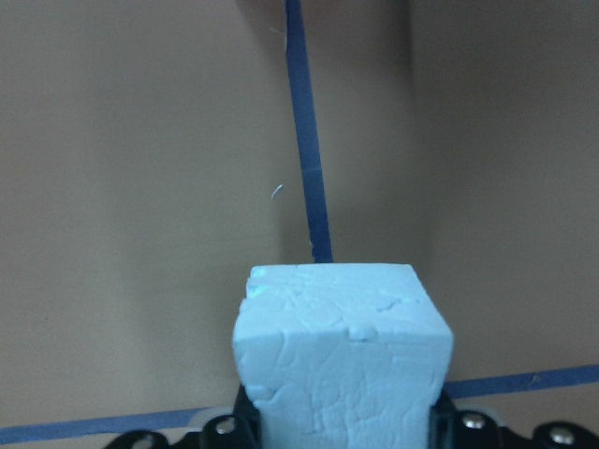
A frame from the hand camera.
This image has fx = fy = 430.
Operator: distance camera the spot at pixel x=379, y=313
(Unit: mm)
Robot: approx. 123 millimeters
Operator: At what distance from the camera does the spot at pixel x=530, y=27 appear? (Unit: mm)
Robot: approx. 194 millimeters
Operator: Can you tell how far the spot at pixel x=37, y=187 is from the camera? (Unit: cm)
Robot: approx. 21.2 centimeters
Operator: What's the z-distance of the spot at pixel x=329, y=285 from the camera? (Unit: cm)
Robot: approx. 14.3 centimeters
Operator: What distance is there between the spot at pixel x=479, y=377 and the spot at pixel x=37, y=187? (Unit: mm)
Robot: approx. 240 millimeters
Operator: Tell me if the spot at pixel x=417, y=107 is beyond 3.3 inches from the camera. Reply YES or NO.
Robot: YES
